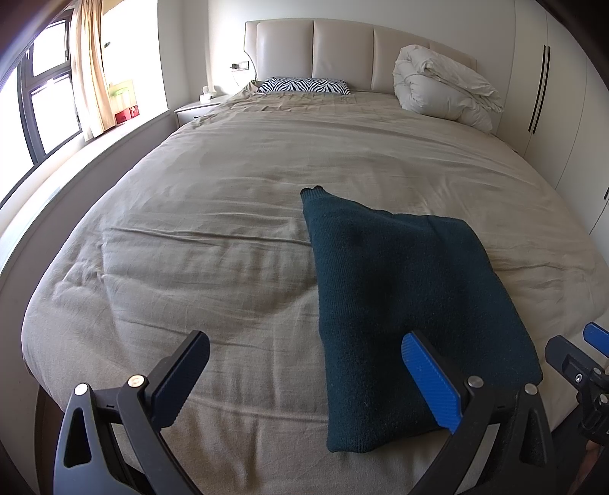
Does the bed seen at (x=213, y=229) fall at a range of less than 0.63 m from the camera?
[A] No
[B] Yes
B

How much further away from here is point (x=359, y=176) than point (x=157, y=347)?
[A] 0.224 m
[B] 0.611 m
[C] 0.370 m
A

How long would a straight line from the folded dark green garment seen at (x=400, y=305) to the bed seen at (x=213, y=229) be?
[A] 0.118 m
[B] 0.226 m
B

